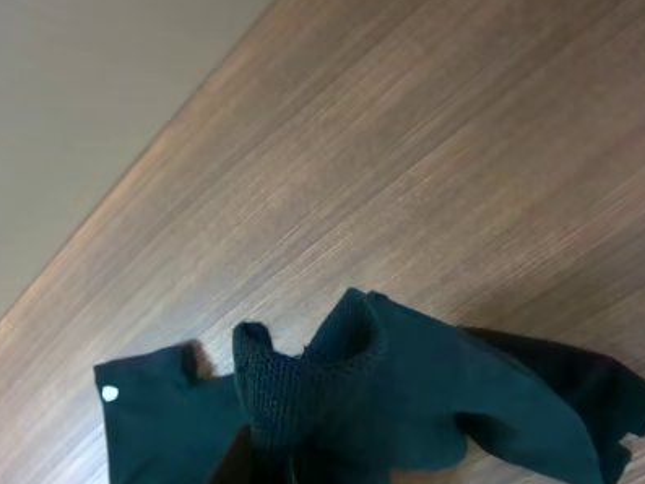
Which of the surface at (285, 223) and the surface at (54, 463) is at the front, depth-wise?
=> surface at (285, 223)
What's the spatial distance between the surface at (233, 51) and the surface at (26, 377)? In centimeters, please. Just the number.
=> 49
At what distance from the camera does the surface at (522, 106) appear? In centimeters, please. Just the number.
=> 42
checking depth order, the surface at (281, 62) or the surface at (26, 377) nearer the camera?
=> surface at (281, 62)
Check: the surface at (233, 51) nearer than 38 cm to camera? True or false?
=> false
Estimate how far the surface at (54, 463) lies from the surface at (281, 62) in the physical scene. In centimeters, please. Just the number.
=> 54
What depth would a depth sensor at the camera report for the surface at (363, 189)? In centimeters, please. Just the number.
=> 47
